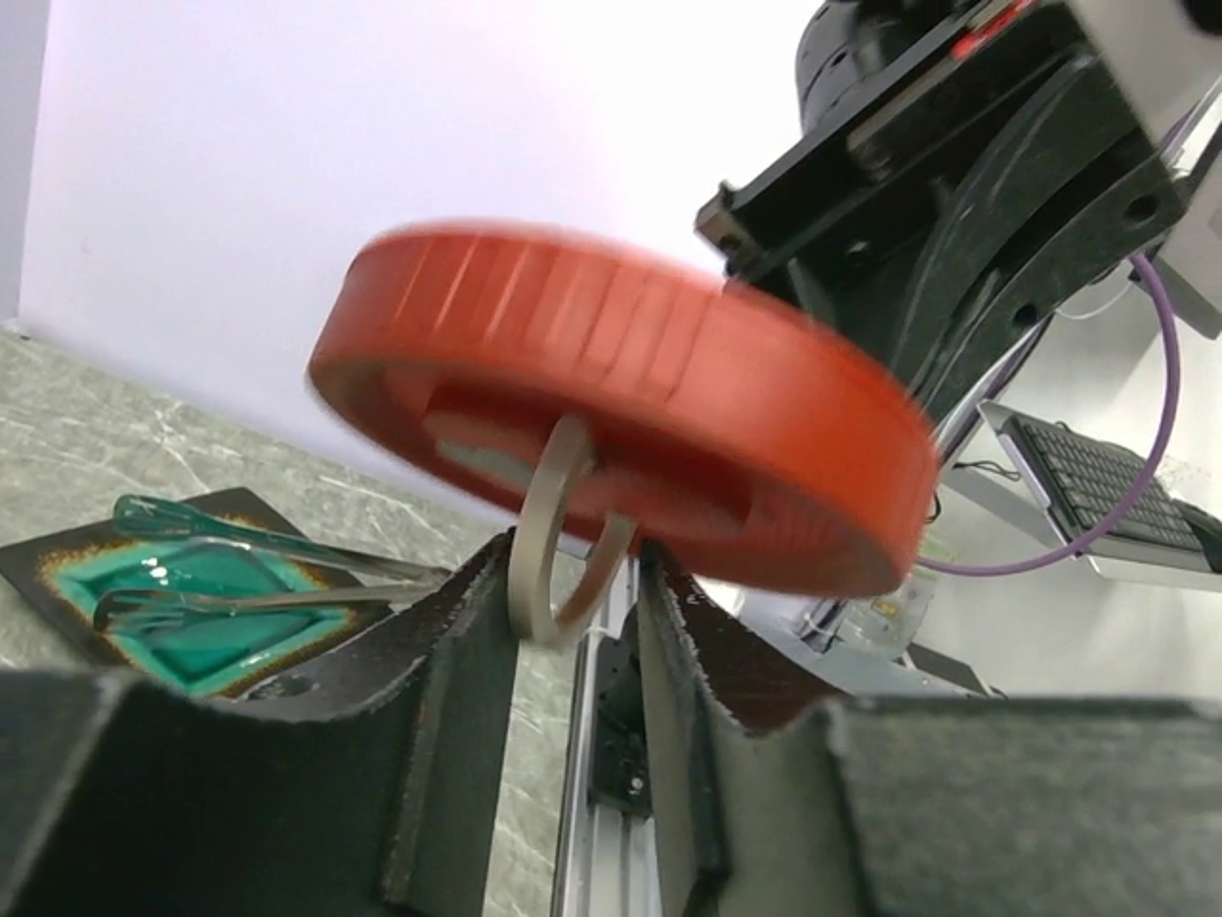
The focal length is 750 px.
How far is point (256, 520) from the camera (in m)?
0.662
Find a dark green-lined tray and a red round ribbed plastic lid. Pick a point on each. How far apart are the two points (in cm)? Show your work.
Dark green-lined tray: pixel (58, 570), depth: about 53.0 cm
Red round ribbed plastic lid: pixel (631, 411), depth: about 8.9 cm
Offset across the image: about 40.6 cm
Depth offset = 53.0 - 8.9 = 44.1 cm
Straight-line distance = sqrt(offset across the image^2 + depth offset^2) = sqrt(40.6^2 + 44.1^2) = 59.9 cm
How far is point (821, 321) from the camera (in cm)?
18.8
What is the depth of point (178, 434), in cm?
76.1
